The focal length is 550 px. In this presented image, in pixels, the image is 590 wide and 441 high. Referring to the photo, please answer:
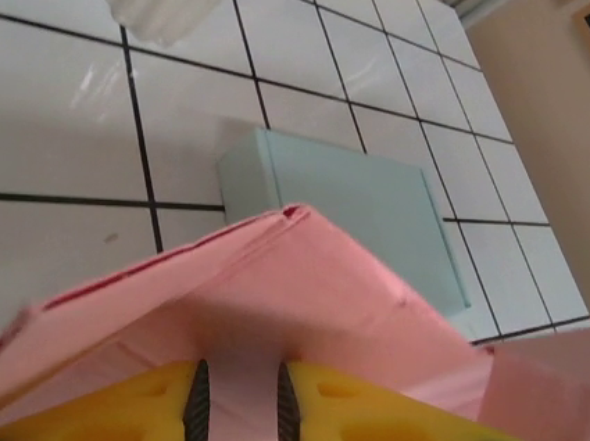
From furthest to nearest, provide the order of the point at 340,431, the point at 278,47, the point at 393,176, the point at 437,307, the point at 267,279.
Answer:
1. the point at 278,47
2. the point at 393,176
3. the point at 437,307
4. the point at 267,279
5. the point at 340,431

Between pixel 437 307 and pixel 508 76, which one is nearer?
pixel 437 307

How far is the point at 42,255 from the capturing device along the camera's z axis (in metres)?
0.227

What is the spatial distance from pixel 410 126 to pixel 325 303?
16.74 inches

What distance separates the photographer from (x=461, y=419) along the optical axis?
0.074 m

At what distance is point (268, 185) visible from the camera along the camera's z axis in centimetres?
28.3

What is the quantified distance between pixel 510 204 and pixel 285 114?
0.302 metres

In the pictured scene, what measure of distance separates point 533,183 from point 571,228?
67mm

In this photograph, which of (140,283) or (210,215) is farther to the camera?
(210,215)

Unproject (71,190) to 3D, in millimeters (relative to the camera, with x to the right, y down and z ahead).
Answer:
(-105, -14, 248)

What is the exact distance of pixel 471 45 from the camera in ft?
2.465

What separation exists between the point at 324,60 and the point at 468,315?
23.0cm

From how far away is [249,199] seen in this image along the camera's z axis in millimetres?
292

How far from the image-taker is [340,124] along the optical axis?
1.393 feet

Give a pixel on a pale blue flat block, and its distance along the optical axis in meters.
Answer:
(356,204), 0.323 meters

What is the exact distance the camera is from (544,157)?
0.683 metres

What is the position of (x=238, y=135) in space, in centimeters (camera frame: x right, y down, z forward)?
(-3.6, -5.4, 34.2)

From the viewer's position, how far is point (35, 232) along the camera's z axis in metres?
0.229
